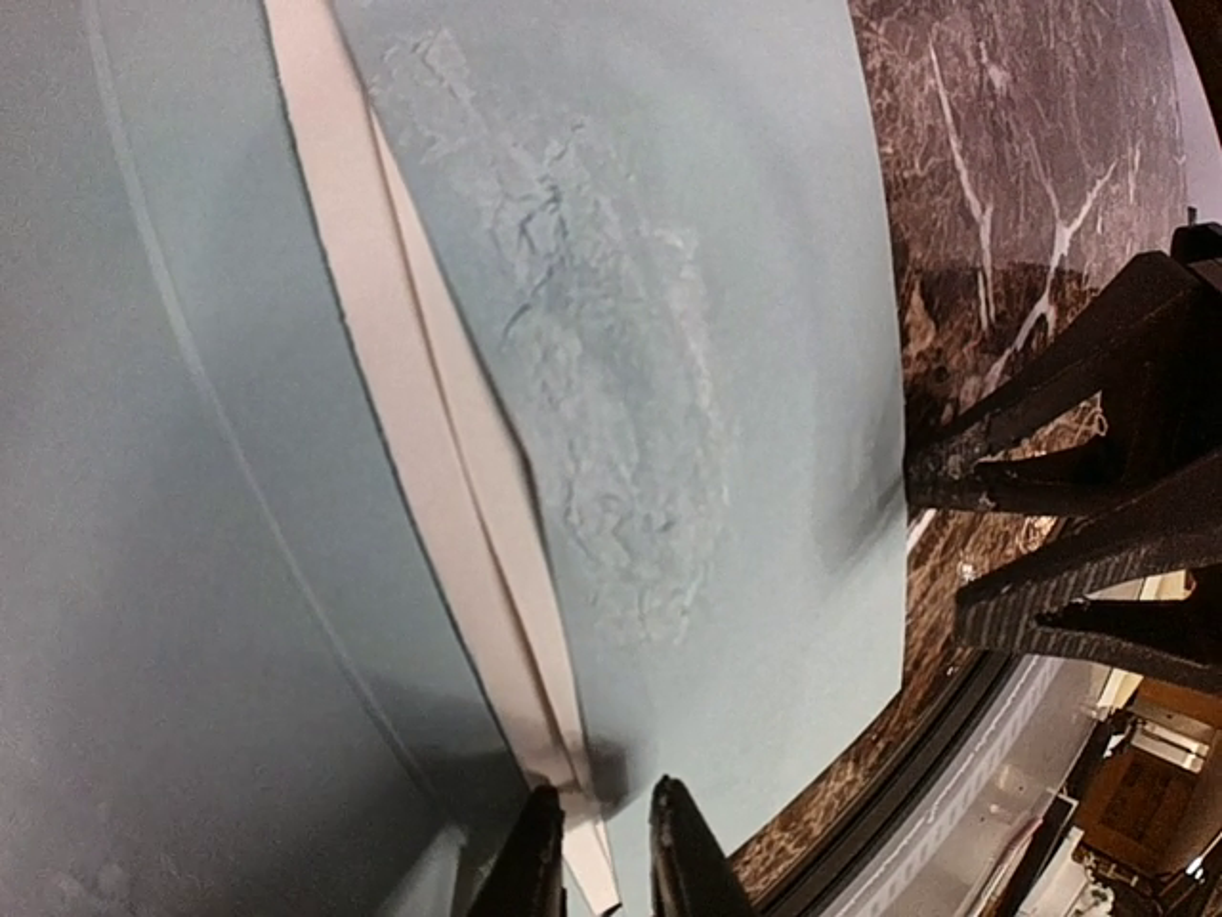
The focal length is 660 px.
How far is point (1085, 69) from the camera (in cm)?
16.6
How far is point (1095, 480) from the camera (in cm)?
12.5
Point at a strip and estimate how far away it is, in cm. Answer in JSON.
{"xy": [451, 447], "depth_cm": 7.1}
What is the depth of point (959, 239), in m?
0.12
